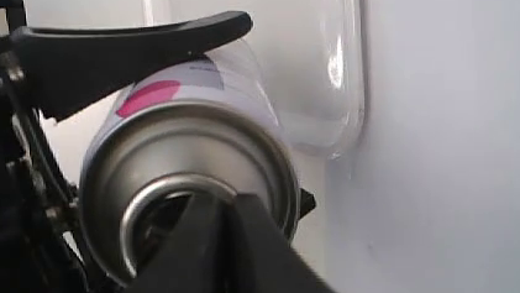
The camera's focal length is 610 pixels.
What does the arm have to do, in the gripper's frame, to bring its fingertips to the can?
a. left 0 in / down 1 in / forward 1 in
b. left 0 in / up 1 in / forward 1 in
-> b
